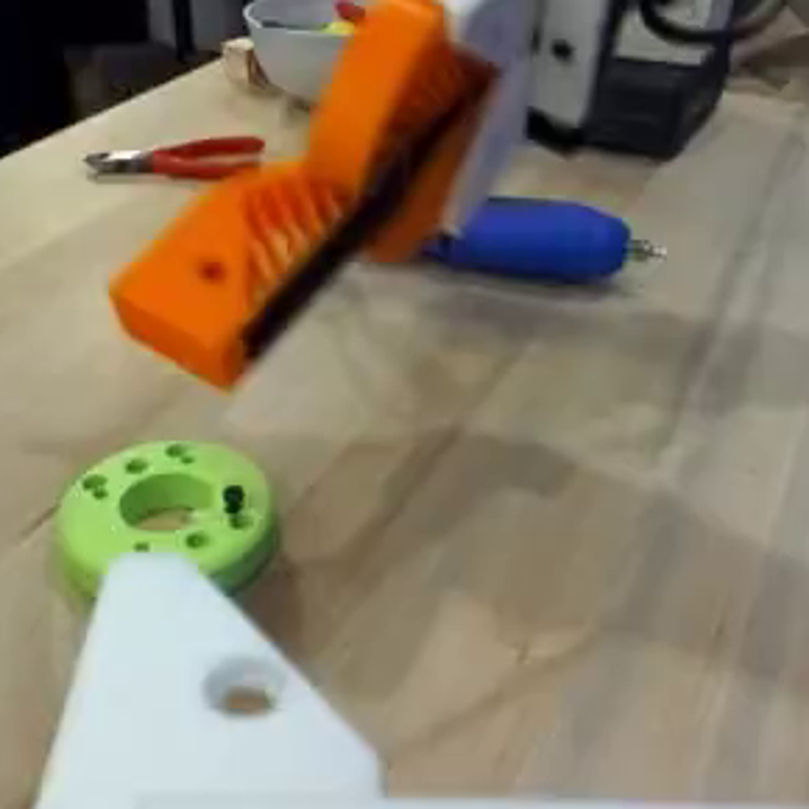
the blue screwdriver_width = 1.8 inches
the blue screwdriver camera depth = 23.4 inches
